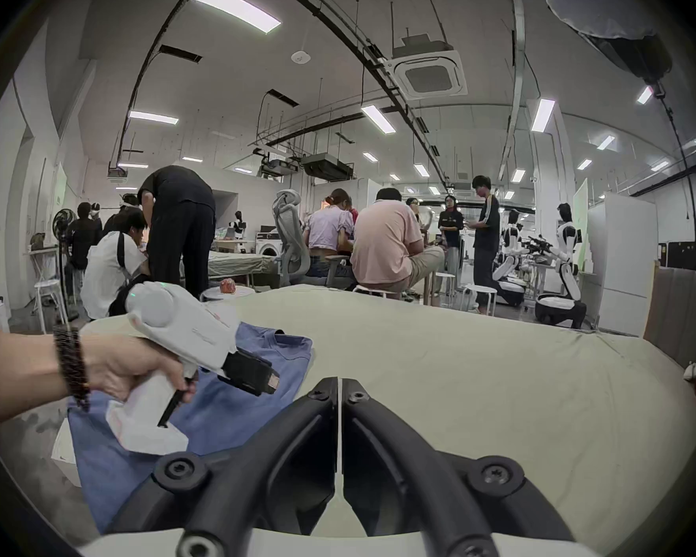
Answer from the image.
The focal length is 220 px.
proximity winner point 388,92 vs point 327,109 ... Point 388,92
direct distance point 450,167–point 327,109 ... 449 centimetres
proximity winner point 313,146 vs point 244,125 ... Point 244,125
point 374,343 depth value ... 56 centimetres
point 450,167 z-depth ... 669 centimetres
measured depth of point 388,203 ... 144 centimetres
